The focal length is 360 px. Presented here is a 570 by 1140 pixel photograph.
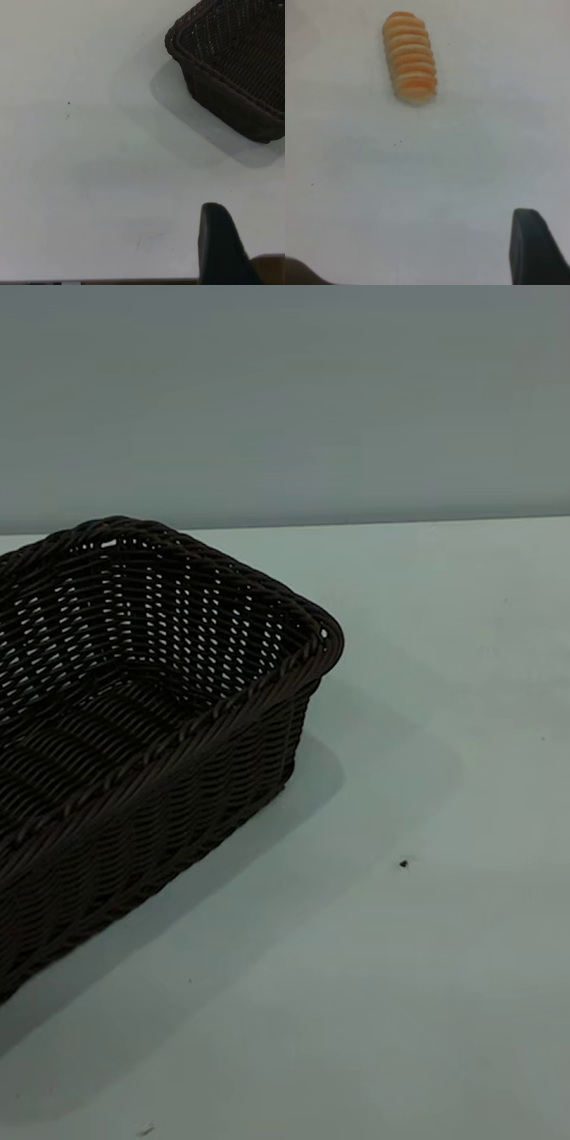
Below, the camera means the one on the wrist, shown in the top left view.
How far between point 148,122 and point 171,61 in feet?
0.358

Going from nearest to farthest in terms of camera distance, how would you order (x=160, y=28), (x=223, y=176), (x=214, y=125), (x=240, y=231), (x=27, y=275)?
(x=27, y=275) → (x=240, y=231) → (x=223, y=176) → (x=214, y=125) → (x=160, y=28)

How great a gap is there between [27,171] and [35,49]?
0.640 feet

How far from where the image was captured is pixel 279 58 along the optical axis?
522 mm

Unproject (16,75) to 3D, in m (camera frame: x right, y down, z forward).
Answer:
(-0.178, -0.095, 0.514)

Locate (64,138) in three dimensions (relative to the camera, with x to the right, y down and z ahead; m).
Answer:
(-0.103, -0.005, 0.472)

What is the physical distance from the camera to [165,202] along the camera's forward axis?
17.22 inches

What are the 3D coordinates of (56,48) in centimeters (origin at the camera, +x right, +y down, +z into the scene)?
(-12.7, -13.9, 53.9)

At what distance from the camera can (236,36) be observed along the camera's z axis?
0.534m

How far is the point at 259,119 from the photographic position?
0.414 metres

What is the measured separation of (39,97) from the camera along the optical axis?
49.9 cm

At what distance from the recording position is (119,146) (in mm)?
469

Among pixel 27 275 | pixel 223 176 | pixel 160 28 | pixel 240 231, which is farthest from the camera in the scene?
pixel 160 28

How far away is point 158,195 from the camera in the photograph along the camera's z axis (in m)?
0.441

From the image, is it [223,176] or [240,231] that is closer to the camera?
[240,231]

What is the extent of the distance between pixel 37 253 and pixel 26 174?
0.324 feet

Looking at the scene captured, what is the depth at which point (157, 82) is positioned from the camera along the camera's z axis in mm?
518

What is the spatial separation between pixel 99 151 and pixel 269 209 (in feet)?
0.716

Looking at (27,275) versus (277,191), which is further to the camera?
(277,191)

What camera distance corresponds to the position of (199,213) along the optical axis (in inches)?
16.99

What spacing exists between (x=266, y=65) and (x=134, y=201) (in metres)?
0.266

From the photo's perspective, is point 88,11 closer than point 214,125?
No

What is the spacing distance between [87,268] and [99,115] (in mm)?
198
